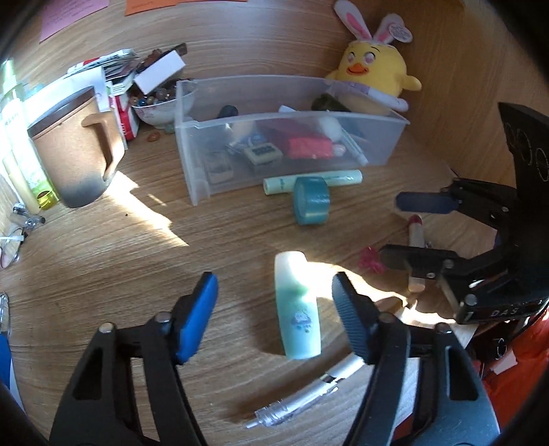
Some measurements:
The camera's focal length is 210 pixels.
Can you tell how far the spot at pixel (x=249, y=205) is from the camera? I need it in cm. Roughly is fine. 19
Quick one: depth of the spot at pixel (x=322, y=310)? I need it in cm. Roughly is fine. 13
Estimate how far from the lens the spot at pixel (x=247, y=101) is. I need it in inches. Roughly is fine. 11
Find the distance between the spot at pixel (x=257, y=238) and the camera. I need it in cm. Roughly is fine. 17
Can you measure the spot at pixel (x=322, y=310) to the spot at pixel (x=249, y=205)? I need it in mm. 108
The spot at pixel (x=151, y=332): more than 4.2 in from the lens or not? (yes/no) No.
